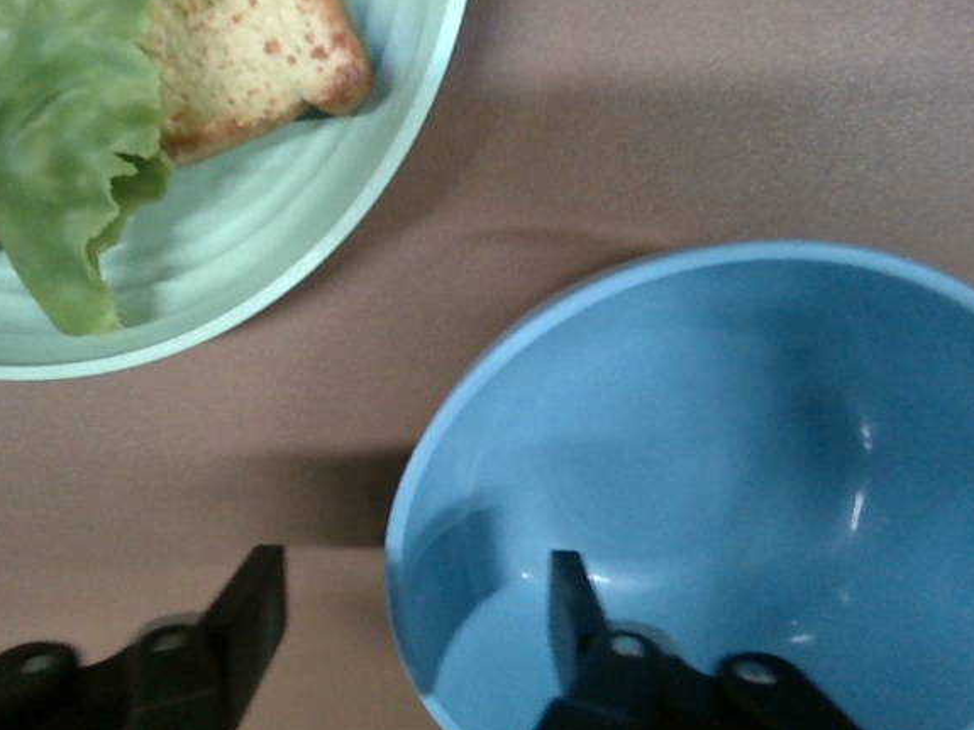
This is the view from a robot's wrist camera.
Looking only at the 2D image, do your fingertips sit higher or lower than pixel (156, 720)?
Higher
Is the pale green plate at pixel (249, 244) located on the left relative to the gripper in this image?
Yes
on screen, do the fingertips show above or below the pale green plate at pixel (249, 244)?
Below
